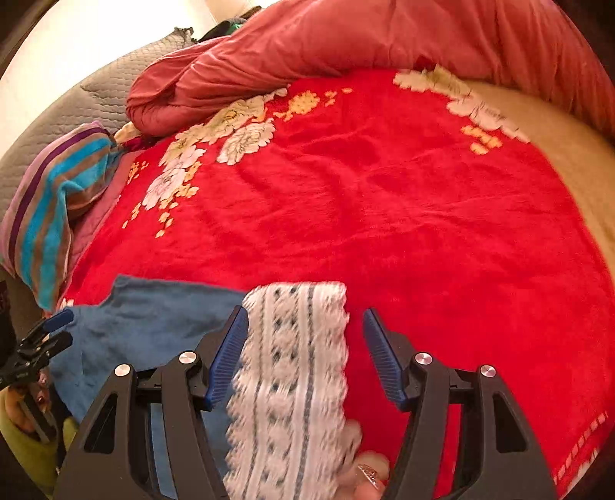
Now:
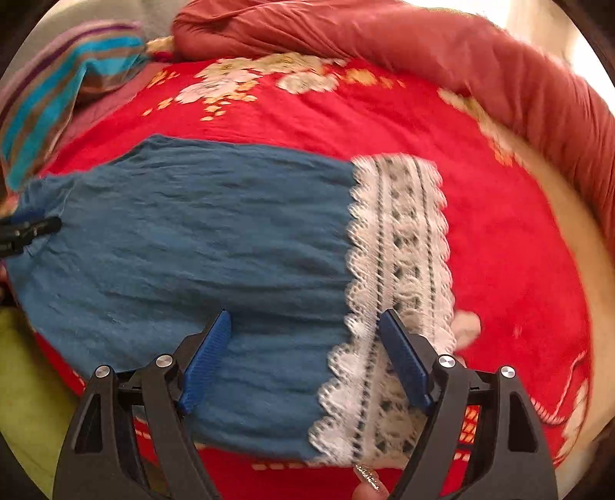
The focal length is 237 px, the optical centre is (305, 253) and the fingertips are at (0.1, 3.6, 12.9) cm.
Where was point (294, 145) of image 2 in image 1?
[219, 259]
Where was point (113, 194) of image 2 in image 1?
[107, 340]
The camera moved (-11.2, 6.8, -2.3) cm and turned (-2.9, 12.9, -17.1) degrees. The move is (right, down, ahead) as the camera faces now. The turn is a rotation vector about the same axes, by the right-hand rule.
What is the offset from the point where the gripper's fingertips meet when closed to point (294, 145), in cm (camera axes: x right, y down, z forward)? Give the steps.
Match in image 1: (219, 259)
Lens distortion: small
With the camera's turn undone = (219, 259) rotated by (2.9, -12.9, 17.1) degrees = (157, 210)
Disparity in x = 157 - 294 = -137 px
Pixels from centre = 157 - 305 = -148 px
Depth = (focal length * move right - pixels from centre * move ahead) / disparity = (237 * (-11.2) - (-148) * (-2.3)) / (-137) = (-2654.4 - 340.4) / (-137) = -2994.8 / (-137) = 21.9 cm
Right of the camera ≈ -1.1 cm
Down from the camera ≈ -10.7 cm
Offset = (right, down, depth) - fingertips = (-1.1, -10.7, 21.9) - (0.1, 3.6, 12.9) = (-1.2, -14.3, 9.0) cm
Would closing now pinch that exact spot? no
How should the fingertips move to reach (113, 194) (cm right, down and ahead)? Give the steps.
Match in image 1: (107, 340)
Lens distortion: too large to triangulate
Depth ≈ 16.6 cm
Right of the camera ≈ -18.4 cm
Down from the camera ≈ -5.7 cm
Offset = (right, down, depth) - fingertips = (-18.4, -5.7, 16.6) - (0.1, 3.6, 12.9) = (-18.5, -9.3, 3.7) cm
Would closing now pinch that exact spot? no
